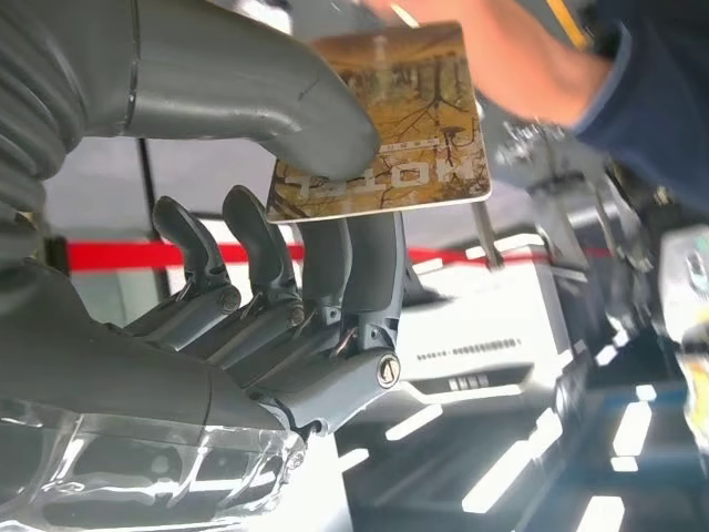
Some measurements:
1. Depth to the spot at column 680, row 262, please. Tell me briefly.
Along the camera's viewing axis, the spot at column 680, row 262 is 156.7cm out.
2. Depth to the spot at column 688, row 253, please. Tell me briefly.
Along the camera's viewing axis, the spot at column 688, row 253 is 155.4cm out.
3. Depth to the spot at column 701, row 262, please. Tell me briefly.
Along the camera's viewing axis, the spot at column 701, row 262 is 153.2cm out.
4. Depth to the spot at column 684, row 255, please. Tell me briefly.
Along the camera's viewing axis, the spot at column 684, row 255 is 155.9cm out.
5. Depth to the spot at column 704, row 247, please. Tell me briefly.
Along the camera's viewing axis, the spot at column 704, row 247 is 152.7cm out.
